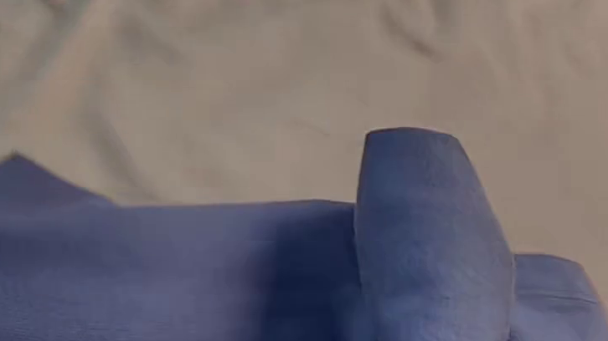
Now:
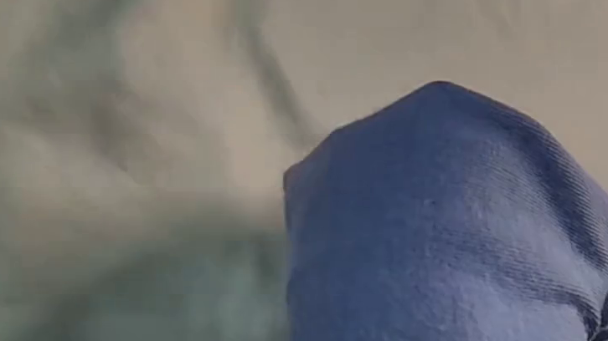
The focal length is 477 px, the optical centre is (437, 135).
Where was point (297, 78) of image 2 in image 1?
[142, 152]
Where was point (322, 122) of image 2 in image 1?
[163, 185]
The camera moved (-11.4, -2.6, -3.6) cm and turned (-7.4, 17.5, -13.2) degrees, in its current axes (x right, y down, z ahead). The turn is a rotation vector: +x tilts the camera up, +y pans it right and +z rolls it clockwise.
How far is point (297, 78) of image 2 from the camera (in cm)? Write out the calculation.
Same point in image 1: (142, 152)
Lens distortion: too large to triangulate
Depth by eye ≈ 16.2 cm
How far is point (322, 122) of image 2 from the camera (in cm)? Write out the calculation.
Same point in image 1: (163, 185)
Lens distortion: too large to triangulate
Depth by eye ≈ 16.5 cm
